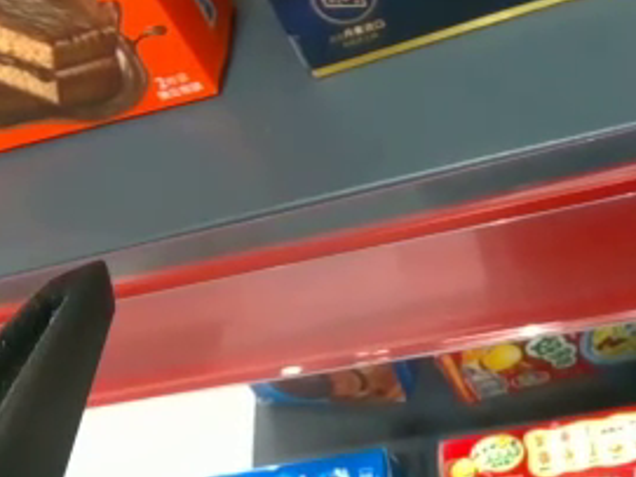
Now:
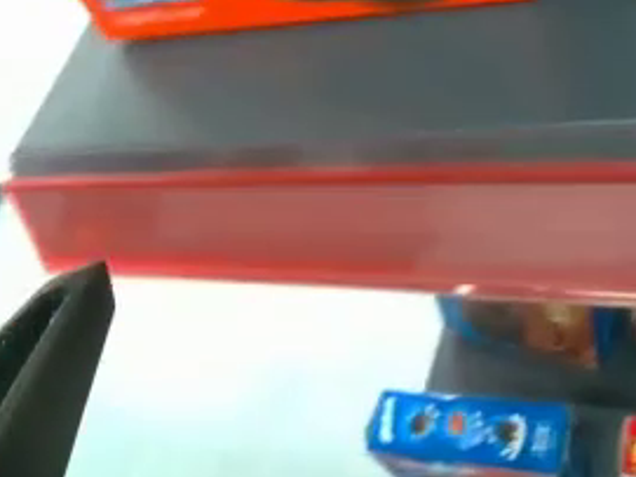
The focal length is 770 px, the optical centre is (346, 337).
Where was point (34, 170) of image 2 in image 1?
out of view
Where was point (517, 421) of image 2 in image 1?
[340, 475]
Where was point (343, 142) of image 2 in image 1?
[62, 264]
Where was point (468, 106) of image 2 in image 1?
[176, 207]
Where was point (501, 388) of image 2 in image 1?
[319, 446]
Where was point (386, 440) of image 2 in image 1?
out of view
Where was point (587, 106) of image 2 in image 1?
[284, 187]
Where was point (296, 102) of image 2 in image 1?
[8, 233]
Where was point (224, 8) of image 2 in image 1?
out of view
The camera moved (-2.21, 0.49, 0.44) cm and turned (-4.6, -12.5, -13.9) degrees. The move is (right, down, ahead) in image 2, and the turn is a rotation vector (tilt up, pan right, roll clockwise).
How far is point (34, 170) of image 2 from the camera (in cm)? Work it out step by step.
Match in image 1: out of view, so can't triangulate
Depth by eye ~ 27.4 cm
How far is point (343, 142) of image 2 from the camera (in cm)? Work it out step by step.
Match in image 1: (62, 264)
Lens distortion: small
Without the rotation = (62, 264) rotated by (4.6, 12.5, 13.9) degrees = (269, 163)
Shift in x = 269 - 343 = -74 px
Pixels from centre = 269 - 346 = -77 px
Depth = (focal length * move right - pixels from centre * move ahead) / shift = (770 * (-2.21) - (-77) * 0.44) / (-74) = (-1701.7 - (-33.88)) / (-74) = -1667.82 / (-74) = 22.5 cm
